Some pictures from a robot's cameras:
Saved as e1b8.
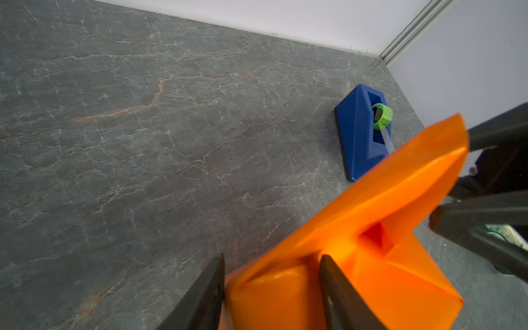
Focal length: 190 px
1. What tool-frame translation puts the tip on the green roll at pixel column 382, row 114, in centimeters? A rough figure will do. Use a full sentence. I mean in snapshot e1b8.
The displacement from the fingertips to the green roll at pixel column 382, row 114 in the end-effector frame is 19 centimeters to the right, 2 centimeters up and 23 centimeters forward.
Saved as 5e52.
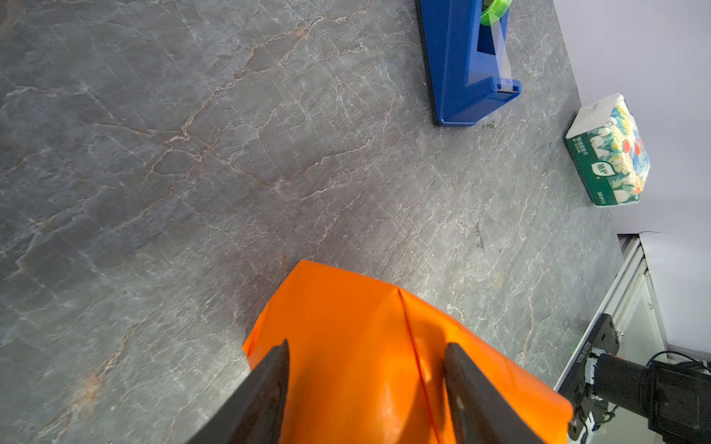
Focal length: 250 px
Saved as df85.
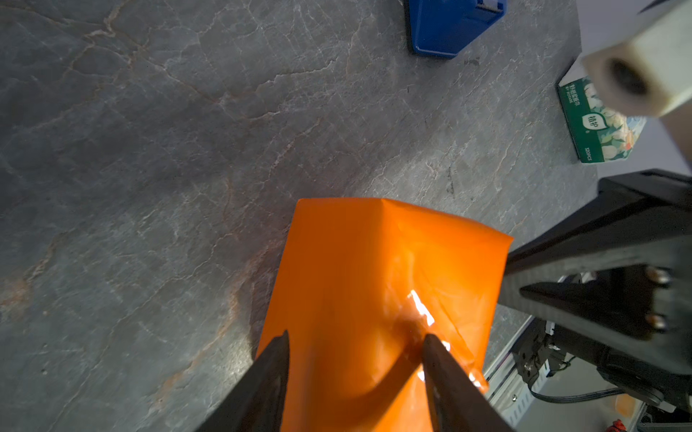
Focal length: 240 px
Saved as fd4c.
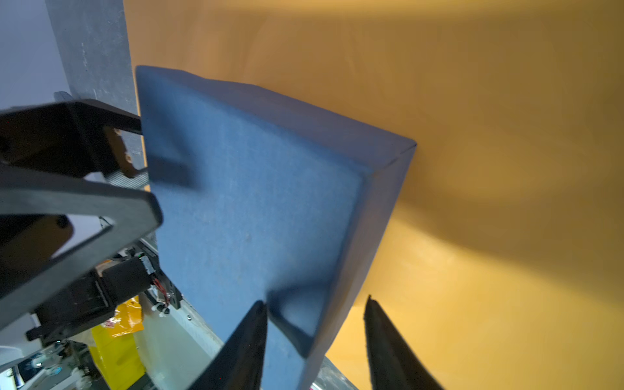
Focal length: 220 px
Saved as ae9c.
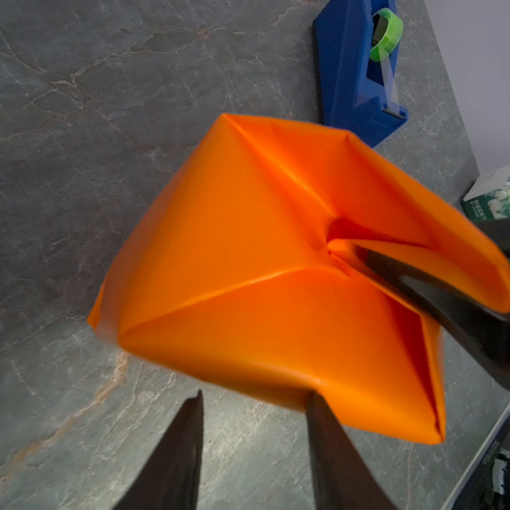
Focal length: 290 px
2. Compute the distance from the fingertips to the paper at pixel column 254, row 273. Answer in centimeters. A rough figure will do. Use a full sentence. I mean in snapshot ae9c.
Measured from the fingertips, the paper at pixel column 254, row 273 is 5 centimeters away.
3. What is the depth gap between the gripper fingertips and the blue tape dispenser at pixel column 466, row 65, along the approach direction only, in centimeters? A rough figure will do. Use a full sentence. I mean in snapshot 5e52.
Along where the gripper points, the separation between its tips and the blue tape dispenser at pixel column 466, row 65 is 21 centimeters.
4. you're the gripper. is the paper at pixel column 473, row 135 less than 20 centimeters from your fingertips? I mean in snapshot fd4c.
yep
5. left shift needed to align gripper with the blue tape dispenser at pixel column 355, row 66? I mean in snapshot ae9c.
nope
